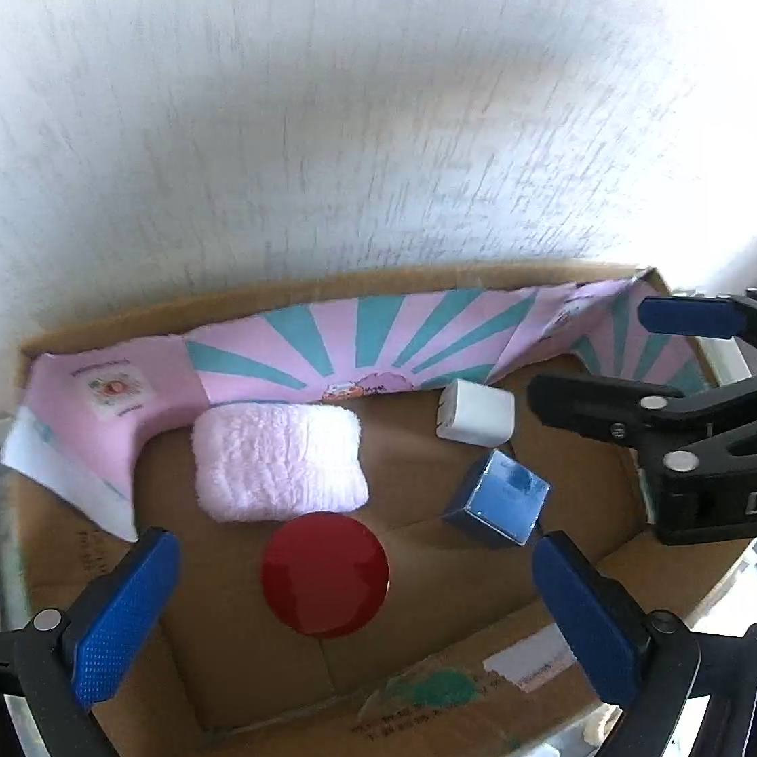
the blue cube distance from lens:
0.173 m.
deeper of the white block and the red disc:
The white block.
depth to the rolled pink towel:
0.162 m.
